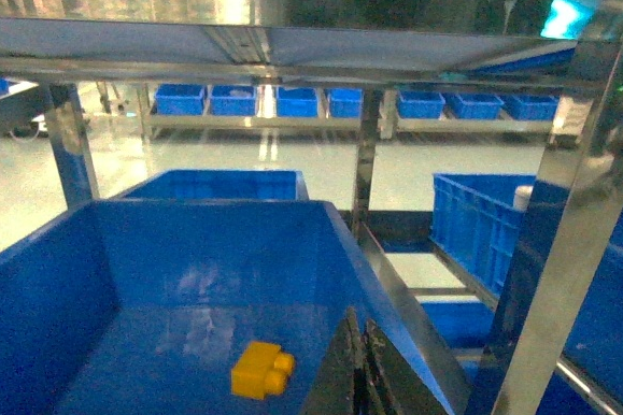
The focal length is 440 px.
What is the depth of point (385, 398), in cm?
8.2
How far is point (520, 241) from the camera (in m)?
0.306
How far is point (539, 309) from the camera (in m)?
0.300
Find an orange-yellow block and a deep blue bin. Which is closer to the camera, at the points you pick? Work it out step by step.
Orange-yellow block: at (260, 373), depth ~ 47.5 cm
Deep blue bin: at (268, 185), depth ~ 107.8 cm
Comparison: 47.5 < 107.8
Closer: orange-yellow block
